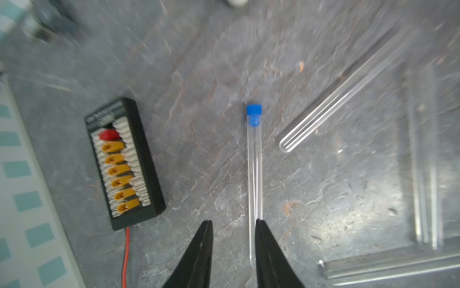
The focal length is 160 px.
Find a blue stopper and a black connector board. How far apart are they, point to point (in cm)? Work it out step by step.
Blue stopper: at (254, 108), depth ≈ 16.7 cm
Black connector board: at (133, 194), depth ≈ 19.1 cm
Gap across the image ≈ 16.8 cm
Depth gap = 19.1 − 16.7 = 2.4 cm
Straight-line distance = √(gap across the image² + depth gap²) = √(16.8² + 2.4²) = 17.0 cm
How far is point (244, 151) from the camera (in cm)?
18.0
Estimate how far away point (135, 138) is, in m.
0.19
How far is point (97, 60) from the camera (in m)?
0.23
